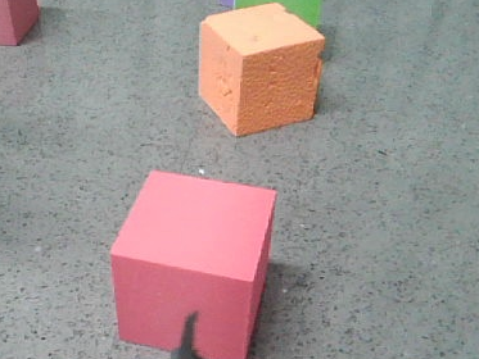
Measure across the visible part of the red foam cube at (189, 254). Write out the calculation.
Physical span ~ 8.1 cm
Opposite edges: (169, 349), (206, 180)
Span in pixels = sqrt((206 - 169)**2 + (349 - 180)**2) = 173 px
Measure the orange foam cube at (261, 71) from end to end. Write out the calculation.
Physical span ~ 8.6 cm
Opposite edges: (261, 5), (261, 130)
Span in pixels = 130 - 5 = 125 px
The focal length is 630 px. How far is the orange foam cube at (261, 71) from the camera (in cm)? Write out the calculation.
Depth = focal length * physical span / span in pixels = 630 * 8.6 / 125 = 43.3 cm
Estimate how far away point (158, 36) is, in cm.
54.6
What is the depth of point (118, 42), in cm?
53.7
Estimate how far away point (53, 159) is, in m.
0.417
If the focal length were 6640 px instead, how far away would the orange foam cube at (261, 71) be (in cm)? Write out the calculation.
Depth = focal length * physical span / span in pixels = 6640 * 8.6 / 125 = 456.8 cm
